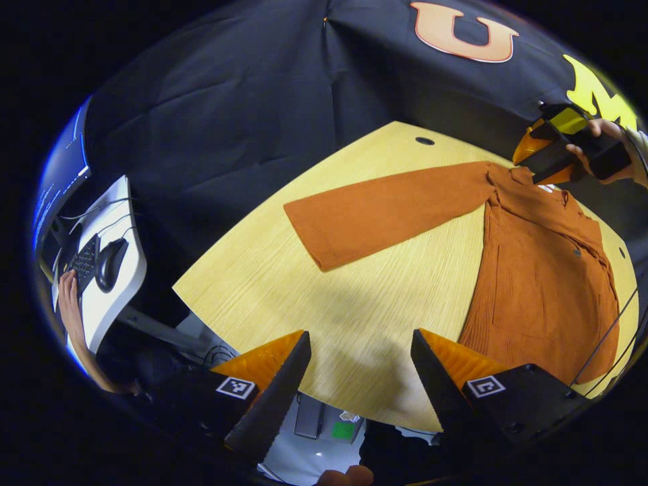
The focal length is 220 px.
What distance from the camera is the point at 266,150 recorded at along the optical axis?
62.3cm

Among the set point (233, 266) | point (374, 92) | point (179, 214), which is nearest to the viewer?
point (233, 266)

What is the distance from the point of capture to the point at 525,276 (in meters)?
0.18

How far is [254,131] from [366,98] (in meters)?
0.37

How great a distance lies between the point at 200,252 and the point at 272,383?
953 millimetres

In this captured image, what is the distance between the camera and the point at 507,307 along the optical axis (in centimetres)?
16.3

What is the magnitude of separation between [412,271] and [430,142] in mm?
450

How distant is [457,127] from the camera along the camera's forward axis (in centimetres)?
45.9

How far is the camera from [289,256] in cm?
23.8

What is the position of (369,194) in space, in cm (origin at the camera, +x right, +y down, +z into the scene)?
(6.5, -8.1, 30.4)

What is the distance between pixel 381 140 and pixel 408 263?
39.6 cm

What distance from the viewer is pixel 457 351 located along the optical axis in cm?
9.2

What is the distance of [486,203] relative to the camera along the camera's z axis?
288 mm

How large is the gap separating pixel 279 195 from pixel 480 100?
576 mm

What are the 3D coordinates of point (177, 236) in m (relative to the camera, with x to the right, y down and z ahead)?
(-0.617, -0.034, 0.752)

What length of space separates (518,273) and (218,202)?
2.771 feet

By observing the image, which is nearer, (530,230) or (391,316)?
(391,316)

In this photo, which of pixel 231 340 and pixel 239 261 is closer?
pixel 231 340

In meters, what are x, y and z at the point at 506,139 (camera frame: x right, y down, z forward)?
(0.489, -0.346, 0.374)

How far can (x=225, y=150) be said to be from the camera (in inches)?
22.29

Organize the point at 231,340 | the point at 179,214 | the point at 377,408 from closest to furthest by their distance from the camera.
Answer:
the point at 377,408, the point at 231,340, the point at 179,214

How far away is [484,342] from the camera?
0.468 feet

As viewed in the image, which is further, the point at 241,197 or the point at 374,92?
the point at 241,197
